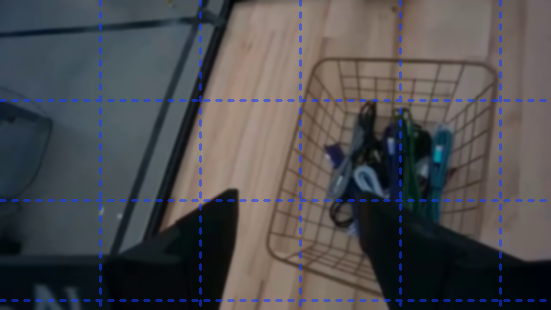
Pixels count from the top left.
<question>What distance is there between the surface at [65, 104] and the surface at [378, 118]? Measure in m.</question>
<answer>2.666m</answer>
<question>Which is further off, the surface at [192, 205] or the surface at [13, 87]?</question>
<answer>the surface at [13, 87]</answer>
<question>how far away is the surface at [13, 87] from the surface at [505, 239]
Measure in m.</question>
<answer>3.681m</answer>
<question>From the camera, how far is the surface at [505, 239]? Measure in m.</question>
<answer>0.363m</answer>
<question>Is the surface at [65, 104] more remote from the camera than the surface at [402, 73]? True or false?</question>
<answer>true</answer>
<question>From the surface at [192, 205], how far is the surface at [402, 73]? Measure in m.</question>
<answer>0.459m</answer>
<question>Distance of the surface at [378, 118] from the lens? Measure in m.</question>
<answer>0.472m</answer>
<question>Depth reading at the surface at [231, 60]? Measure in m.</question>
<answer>0.632m</answer>
